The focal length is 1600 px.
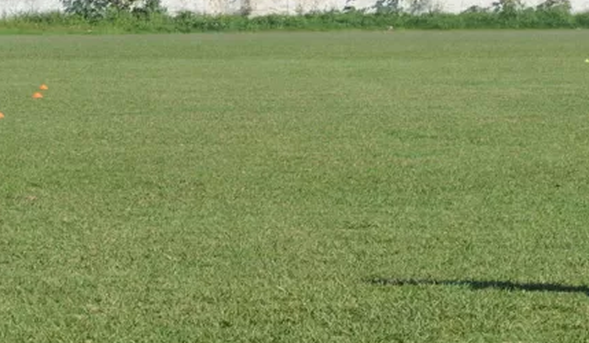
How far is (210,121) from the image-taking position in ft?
63.3

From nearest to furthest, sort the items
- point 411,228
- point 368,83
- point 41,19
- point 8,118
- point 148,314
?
point 148,314, point 411,228, point 8,118, point 368,83, point 41,19

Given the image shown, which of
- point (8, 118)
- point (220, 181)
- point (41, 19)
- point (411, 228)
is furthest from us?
point (41, 19)

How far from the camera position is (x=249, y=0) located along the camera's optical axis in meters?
65.8

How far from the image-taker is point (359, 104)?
71.0 ft

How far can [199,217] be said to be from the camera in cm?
1142

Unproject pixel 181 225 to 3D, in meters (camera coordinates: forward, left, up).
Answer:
(11.02, 0.77, -0.37)

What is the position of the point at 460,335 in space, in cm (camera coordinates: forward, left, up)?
(730, -76, -75)

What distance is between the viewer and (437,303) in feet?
26.3

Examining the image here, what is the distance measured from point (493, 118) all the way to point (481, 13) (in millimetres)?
48102

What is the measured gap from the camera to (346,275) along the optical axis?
29.3ft

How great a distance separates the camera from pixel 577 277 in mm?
8660

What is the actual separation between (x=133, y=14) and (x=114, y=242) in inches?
2153

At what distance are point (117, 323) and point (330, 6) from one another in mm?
60293

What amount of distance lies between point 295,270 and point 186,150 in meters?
7.02

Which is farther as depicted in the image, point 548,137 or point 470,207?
point 548,137

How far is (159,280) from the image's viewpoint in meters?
8.87

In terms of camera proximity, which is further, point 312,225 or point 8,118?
point 8,118

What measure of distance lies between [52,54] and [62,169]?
24.8 m

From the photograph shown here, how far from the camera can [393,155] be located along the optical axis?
15.2 metres

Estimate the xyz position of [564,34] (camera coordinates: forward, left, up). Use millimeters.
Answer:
(51072, -8741, 4416)

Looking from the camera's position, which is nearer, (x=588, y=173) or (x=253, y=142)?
(x=588, y=173)

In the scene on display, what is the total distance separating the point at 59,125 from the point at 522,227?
9.22m
